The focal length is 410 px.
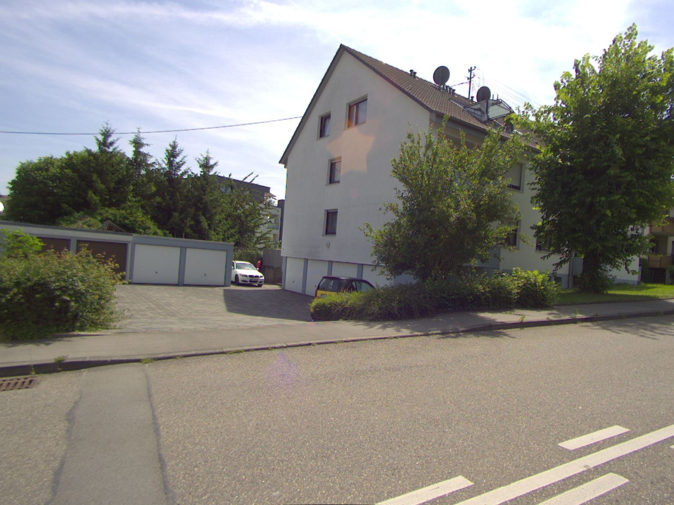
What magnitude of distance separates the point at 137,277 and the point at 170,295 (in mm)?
6811

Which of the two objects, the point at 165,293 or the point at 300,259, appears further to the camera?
the point at 300,259

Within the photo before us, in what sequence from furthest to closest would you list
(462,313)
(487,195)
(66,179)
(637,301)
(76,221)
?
(66,179)
(76,221)
(637,301)
(487,195)
(462,313)

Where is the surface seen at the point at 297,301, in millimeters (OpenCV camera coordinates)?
(-1756, 2115, 18490)

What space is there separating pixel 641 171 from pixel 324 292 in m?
12.4

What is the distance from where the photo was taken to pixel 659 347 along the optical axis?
697 centimetres

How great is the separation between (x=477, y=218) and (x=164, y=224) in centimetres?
2447

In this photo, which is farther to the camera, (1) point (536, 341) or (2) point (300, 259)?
(2) point (300, 259)

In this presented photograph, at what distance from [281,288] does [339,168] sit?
765cm

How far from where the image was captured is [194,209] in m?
30.9

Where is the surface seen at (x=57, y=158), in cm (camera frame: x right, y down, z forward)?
(-1789, -576, 2635)

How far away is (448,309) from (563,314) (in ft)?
9.20

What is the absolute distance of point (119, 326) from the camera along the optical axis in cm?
684

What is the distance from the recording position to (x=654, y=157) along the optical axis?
14.4 m

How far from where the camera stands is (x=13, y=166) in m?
24.6

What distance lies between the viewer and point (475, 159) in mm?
10780

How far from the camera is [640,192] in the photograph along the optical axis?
1463 centimetres

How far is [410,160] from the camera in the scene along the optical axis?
11.1 metres

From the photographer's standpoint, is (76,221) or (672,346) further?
(76,221)

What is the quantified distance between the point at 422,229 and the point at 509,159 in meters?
2.72

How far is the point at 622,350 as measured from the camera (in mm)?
6711

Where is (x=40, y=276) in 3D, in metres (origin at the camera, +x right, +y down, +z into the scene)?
(-4.58, 0.36, 6.35)

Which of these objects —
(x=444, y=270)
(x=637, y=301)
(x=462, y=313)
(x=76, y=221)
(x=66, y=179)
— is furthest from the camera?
(x=66, y=179)
